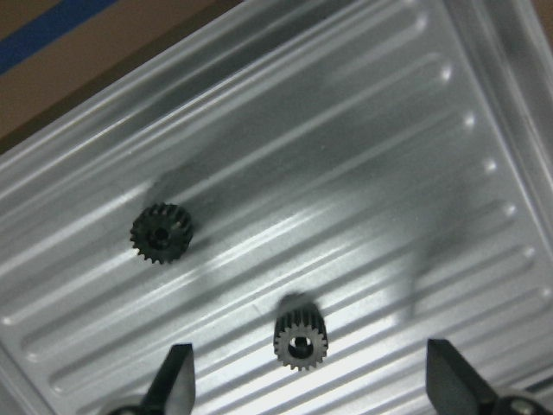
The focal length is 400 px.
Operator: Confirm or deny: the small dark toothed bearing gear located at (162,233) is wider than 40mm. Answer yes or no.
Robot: no
